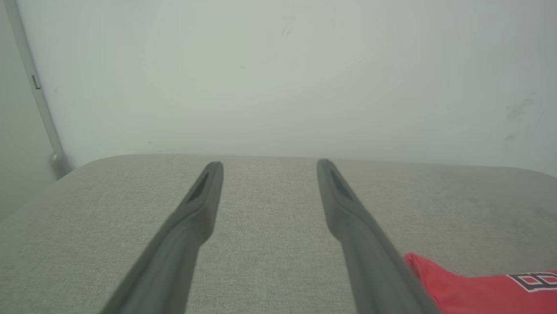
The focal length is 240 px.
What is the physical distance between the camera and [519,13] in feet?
1.853

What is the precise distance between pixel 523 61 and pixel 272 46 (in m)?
0.702

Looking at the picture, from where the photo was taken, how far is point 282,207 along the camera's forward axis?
0.348m

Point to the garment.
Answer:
(496, 294)

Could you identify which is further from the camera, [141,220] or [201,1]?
[201,1]

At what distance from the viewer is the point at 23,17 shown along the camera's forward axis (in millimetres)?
540

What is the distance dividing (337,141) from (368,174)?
0.265 meters

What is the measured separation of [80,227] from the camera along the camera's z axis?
296 mm

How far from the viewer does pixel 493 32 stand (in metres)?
0.585

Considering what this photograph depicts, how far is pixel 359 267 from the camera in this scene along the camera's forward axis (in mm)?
64

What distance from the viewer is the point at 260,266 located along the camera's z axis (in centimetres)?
26.0

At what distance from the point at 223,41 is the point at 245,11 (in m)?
0.088

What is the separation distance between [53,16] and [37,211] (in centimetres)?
51.4

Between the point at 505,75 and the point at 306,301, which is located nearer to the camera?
the point at 306,301

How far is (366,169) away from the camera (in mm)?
484

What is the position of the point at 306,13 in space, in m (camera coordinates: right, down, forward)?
(0.067, -0.346, 0.562)

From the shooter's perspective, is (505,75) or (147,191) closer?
(147,191)

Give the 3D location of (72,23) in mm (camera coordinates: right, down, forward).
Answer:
(-505, -326, 554)
